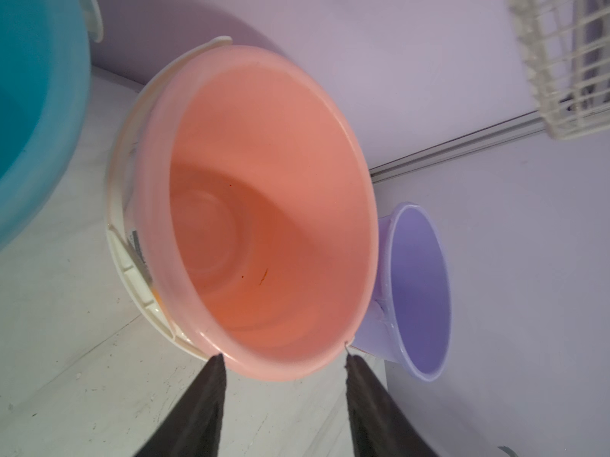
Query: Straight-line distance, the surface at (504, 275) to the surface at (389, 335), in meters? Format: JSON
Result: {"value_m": 0.394}
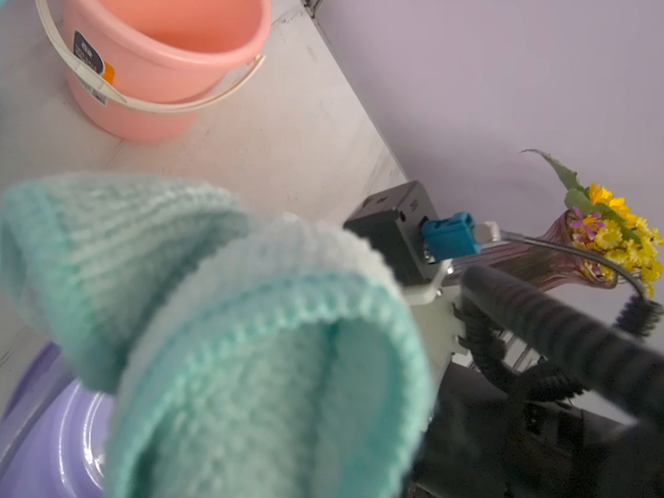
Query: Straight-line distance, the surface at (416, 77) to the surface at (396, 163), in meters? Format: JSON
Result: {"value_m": 0.178}
